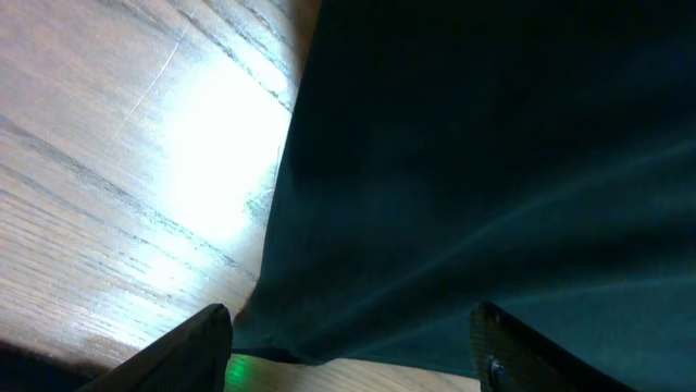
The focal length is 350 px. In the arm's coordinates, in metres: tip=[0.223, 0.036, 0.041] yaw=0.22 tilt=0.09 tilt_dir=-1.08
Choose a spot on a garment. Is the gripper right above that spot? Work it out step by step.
Garment: pixel (486, 173)
Where the gripper would land: (345, 207)
Offset right in the image ~ 0.055 m
Offset up in the image ~ 0.016 m
Image right, in the arm's axes = (cos(yaw), sin(yaw)) = (cos(0.22), sin(0.22)) = (0.976, 0.218)
Image up, in the arm's axes = (-sin(yaw), cos(yaw)) = (-0.218, 0.976)
Move = offset right * image right + offset up * image up = 0.055 * (0.976, 0.218) + 0.016 * (-0.218, 0.976) = (0.050, 0.028) m
Target = tip + move = (0.223, 0.036) + (0.050, 0.028) = (0.273, 0.064) m
Distance to move = sqrt(0.050**2 + 0.028**2) = 0.057 m
Lined up (within 0.02 m)? 0.057 >= 0.02, so no
